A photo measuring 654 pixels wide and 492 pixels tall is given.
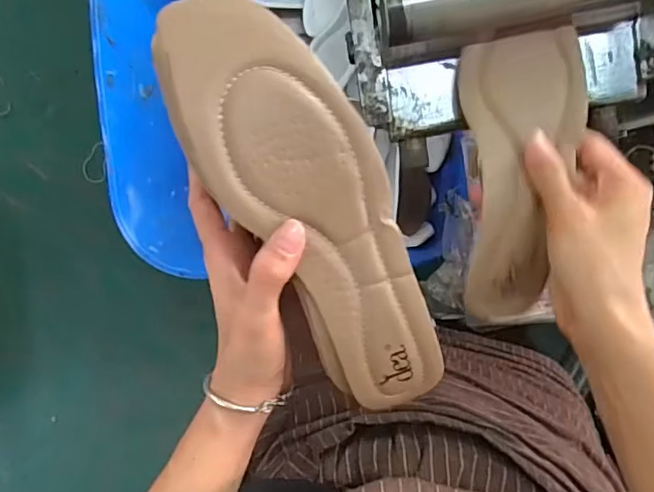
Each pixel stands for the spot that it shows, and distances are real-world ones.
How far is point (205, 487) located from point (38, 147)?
1.233 meters

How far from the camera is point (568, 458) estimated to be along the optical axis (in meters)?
0.404

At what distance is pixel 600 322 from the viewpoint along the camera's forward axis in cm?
31.0

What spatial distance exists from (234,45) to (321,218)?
0.296ft

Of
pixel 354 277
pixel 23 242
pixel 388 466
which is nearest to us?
pixel 354 277

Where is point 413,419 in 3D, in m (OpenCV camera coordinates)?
(0.058, 0.117, 0.377)

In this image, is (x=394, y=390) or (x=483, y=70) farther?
(x=483, y=70)

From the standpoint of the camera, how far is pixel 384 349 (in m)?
0.297

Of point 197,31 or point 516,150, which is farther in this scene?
point 516,150

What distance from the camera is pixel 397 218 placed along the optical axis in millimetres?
765

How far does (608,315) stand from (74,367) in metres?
1.309

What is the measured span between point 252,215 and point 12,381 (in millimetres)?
1345

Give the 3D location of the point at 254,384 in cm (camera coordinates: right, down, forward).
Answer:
(-4.0, 7.5, 30.2)

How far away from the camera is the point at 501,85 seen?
36.6cm

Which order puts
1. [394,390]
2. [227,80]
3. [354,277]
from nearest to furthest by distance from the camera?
[227,80] → [354,277] → [394,390]

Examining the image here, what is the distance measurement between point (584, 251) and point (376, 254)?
0.396 feet

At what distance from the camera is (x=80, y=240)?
1305 mm

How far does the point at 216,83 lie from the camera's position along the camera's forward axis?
254 mm

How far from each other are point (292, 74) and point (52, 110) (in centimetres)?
124.1

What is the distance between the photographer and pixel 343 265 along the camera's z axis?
28.3 centimetres

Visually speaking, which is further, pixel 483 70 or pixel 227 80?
pixel 483 70

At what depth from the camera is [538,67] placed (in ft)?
1.188

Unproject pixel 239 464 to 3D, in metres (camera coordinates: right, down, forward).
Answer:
(-0.050, 0.124, 0.314)
